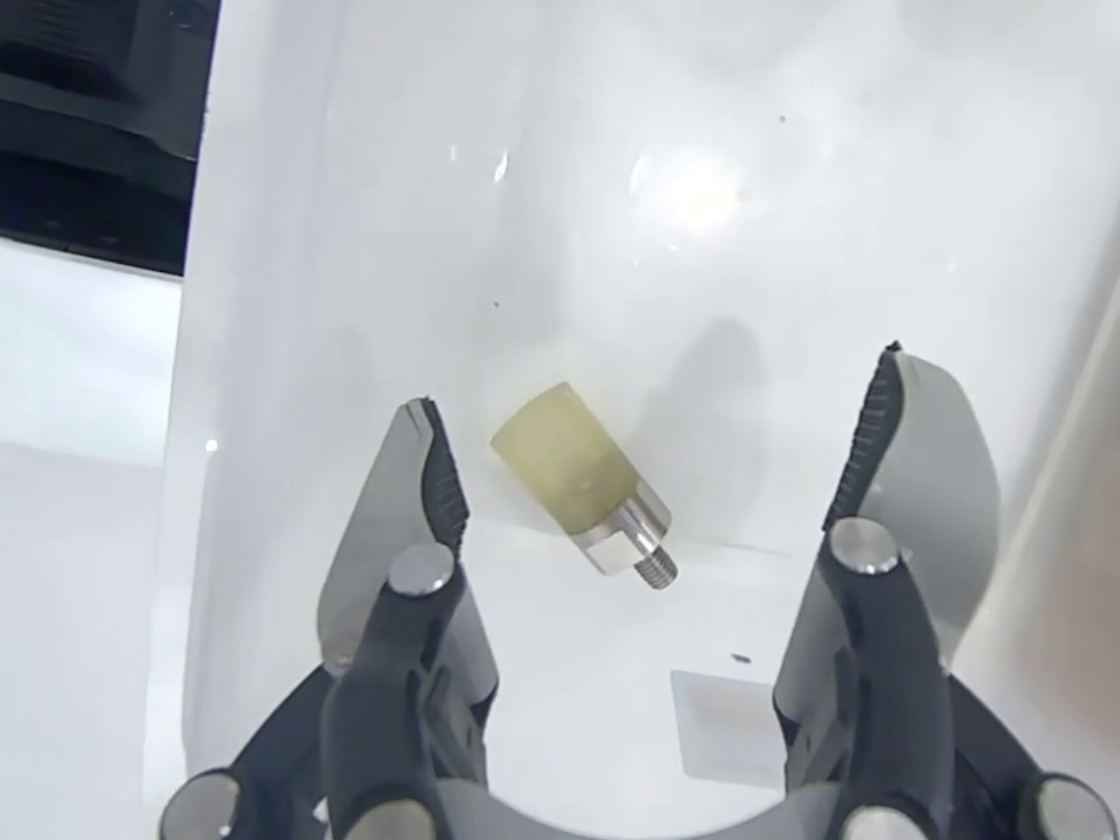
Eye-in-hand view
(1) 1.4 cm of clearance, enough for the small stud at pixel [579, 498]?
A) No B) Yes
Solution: A)
